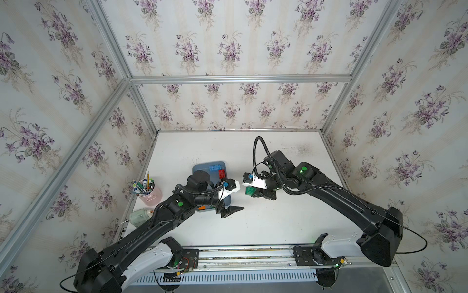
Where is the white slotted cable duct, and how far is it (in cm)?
(166, 277), 72.8 cm
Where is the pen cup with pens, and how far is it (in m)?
(148, 192), 0.821 m
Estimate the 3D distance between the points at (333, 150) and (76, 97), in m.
1.371
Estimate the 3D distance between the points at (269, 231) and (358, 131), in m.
0.716
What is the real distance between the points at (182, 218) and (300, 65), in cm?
92.9
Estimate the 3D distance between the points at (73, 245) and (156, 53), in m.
0.880
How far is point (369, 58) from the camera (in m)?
0.877
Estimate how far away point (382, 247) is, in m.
0.409
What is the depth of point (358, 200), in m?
0.453
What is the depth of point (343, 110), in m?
1.086
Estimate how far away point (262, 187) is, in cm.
64.9
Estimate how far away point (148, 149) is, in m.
1.186
